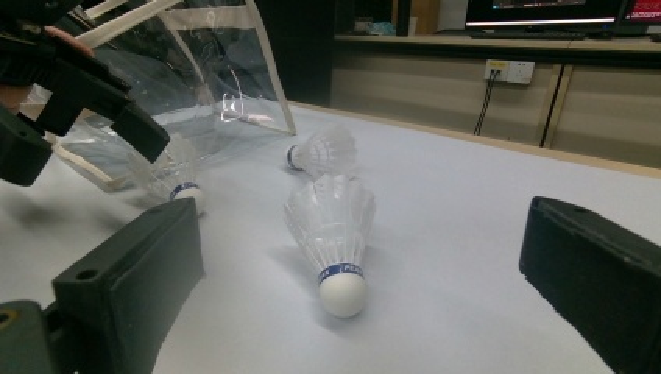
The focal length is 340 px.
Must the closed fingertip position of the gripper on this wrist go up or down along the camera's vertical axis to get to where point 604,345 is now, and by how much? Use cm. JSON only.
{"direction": "down", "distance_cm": 2.7}

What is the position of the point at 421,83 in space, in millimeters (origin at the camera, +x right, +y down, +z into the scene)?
(439, -495, 1623)

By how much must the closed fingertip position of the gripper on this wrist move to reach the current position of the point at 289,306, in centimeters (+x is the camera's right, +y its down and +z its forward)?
(-3.2, 6.2, 8.0)

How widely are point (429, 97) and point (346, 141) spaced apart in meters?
1.408

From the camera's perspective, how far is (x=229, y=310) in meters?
0.190

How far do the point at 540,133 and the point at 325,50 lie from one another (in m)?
0.946

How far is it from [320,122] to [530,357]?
1.437ft

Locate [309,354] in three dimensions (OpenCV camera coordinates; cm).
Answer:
(-1.0, 8.2, 16.4)

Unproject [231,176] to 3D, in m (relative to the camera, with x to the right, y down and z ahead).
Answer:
(-0.105, -0.010, 0.359)

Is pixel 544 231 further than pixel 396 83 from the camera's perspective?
No

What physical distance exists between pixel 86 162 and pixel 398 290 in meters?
0.360

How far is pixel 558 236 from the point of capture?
0.267 feet

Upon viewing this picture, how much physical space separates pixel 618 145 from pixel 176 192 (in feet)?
5.088

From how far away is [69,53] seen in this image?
0.729 ft

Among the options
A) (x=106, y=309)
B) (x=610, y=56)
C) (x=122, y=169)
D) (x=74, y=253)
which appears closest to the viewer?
(x=106, y=309)

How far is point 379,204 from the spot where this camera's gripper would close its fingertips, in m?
0.192

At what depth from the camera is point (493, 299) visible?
19.6 centimetres

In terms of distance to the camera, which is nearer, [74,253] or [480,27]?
[74,253]

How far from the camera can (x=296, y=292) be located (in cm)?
20.3

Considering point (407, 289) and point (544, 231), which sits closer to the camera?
point (544, 231)

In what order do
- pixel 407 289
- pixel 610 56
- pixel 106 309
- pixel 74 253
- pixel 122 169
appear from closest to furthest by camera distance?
1. pixel 106 309
2. pixel 407 289
3. pixel 74 253
4. pixel 122 169
5. pixel 610 56

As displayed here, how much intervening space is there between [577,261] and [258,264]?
7.37 inches

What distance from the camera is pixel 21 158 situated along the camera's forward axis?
0.139 metres

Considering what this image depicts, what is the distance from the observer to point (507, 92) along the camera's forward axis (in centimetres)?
141.4

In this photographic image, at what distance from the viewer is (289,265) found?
0.742 feet

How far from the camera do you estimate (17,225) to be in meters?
0.278

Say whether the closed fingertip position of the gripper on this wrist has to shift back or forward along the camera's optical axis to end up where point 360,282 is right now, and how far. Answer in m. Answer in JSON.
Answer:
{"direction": "forward", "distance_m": 0.066}
